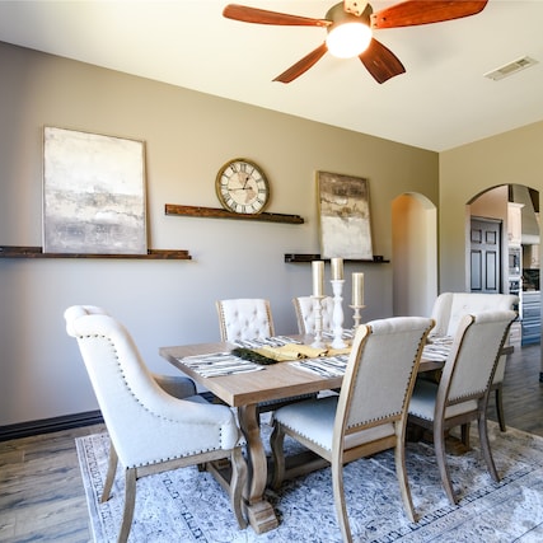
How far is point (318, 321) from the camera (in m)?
2.37
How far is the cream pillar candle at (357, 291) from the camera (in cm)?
226.2
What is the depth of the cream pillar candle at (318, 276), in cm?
228.5
